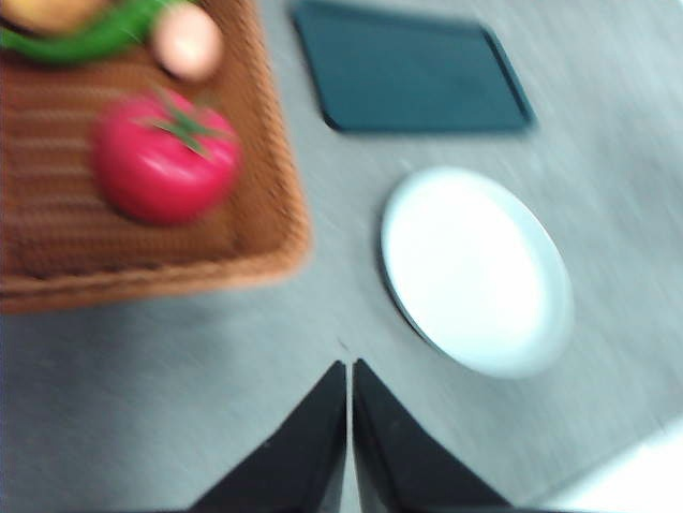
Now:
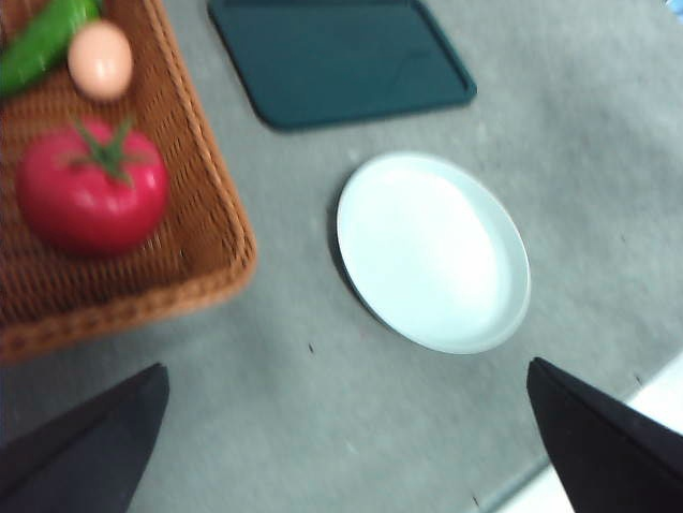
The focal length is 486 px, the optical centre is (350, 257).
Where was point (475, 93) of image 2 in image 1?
[532, 123]
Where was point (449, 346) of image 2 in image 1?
[479, 365]
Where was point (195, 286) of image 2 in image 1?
[244, 263]
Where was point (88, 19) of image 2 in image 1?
[178, 0]
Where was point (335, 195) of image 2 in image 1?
[383, 199]
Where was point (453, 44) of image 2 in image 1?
[514, 73]
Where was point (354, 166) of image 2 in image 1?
[405, 174]
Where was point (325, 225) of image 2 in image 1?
[371, 227]
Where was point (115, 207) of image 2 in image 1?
[185, 175]
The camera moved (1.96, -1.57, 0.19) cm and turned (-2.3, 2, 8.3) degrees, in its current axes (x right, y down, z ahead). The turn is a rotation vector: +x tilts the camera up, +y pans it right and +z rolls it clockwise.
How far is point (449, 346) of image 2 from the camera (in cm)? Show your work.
Same point in image 1: (479, 365)
Lens distortion: small
Without the rotation = (479, 365) rotated by (2.3, -2, -8.3) degrees = (473, 326)
Shift in x = 473 - 449 = 24 px
Pixels from centre = 473 - 350 = 123 px
Depth = (focal length * move right - pixels from centre * move ahead) / shift = (486 * 1.96 - 123 * 0.19) / 24 = (952.56 - 23.37) / 24 = 929.19 / 24 = 38.7 cm
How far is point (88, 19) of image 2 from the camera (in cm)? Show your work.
Same point in image 1: (178, 0)
Lens distortion: small
Without the rotation = (178, 0) rotated by (2.3, -2, -8.3) degrees = (116, 1)
Shift in x = 116 - 88 = 28 px
Pixels from centre = 116 - 350 = -234 px
Depth = (focal length * move right - pixels from centre * move ahead) / shift = (486 * 1.96 - (-234) * 0.19) / 28 = (952.56 - (-44.46)) / 28 = 997.02 / 28 = 35.6 cm
